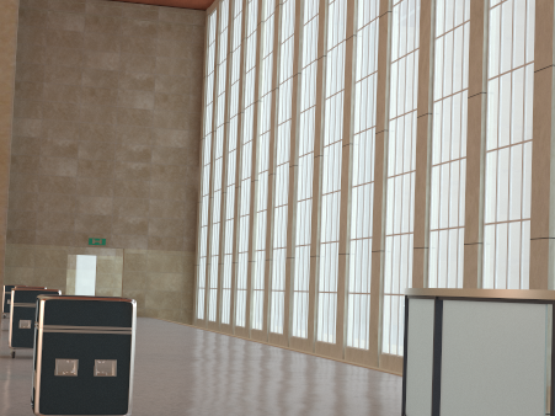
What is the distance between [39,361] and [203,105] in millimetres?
49452

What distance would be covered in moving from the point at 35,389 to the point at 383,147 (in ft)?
67.4

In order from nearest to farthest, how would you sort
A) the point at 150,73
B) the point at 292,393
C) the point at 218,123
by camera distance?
the point at 292,393, the point at 218,123, the point at 150,73

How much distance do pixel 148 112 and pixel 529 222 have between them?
40.2 meters

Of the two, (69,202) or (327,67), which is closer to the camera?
(327,67)

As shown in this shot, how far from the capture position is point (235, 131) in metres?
52.6

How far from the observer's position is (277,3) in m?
45.1

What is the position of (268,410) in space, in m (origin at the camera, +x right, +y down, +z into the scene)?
(-0.12, 2.85, 15.30)

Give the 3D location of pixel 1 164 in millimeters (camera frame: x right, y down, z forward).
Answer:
(-1486, -235, 5905)

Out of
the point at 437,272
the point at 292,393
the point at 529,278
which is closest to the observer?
the point at 292,393

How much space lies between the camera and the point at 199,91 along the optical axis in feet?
201

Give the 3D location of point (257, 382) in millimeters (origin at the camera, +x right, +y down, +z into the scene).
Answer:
(-360, 3198, 19977)

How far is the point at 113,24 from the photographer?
198 ft

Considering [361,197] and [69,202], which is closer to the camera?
[361,197]

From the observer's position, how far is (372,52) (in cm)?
3347

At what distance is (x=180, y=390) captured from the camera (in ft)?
58.3

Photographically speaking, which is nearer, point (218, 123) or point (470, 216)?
point (470, 216)

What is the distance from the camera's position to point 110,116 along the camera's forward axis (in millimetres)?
60063

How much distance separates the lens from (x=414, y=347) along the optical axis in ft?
41.6

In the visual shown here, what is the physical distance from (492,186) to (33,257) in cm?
3848

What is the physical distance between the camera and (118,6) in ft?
198

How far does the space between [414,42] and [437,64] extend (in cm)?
188

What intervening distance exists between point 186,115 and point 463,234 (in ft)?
121
